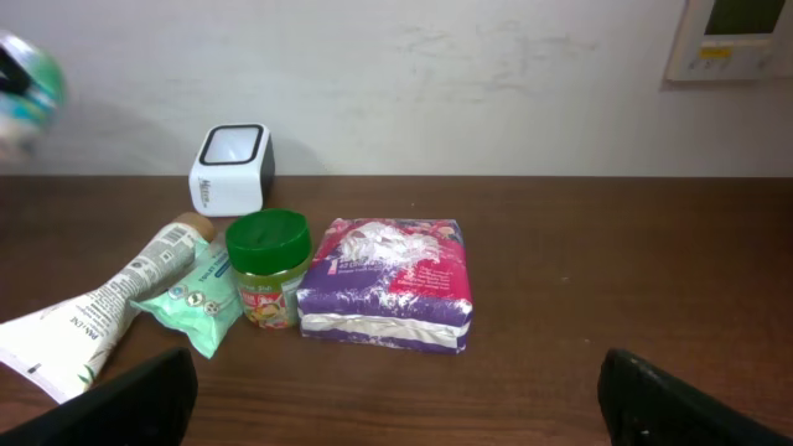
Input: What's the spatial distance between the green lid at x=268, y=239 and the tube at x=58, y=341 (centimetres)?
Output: 15.7 cm
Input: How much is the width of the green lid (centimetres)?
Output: 6.2 cm
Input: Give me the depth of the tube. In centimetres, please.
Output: 27.7 cm
